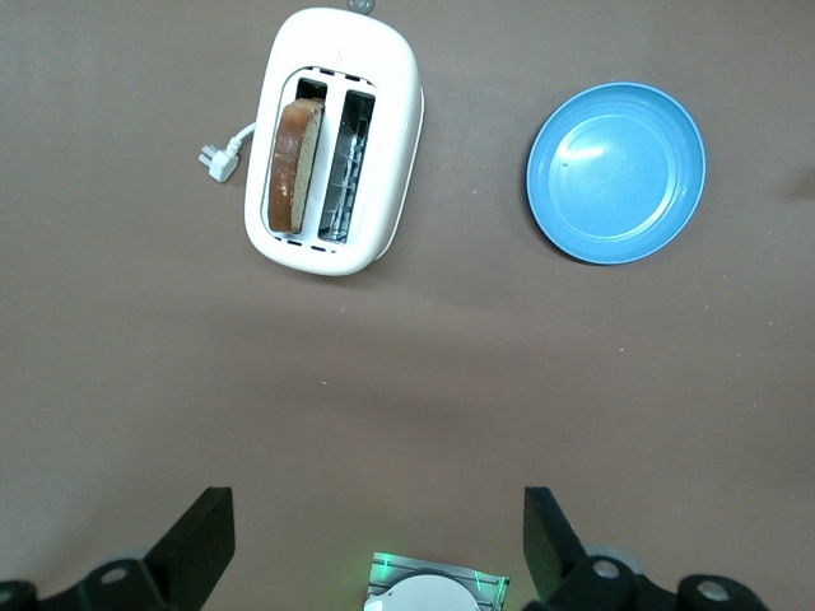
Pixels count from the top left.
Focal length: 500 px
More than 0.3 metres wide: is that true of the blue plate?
No.
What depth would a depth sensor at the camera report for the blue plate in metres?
About 0.565 metres.
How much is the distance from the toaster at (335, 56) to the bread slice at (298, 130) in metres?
About 0.086 metres.
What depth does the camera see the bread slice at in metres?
About 0.366 metres.
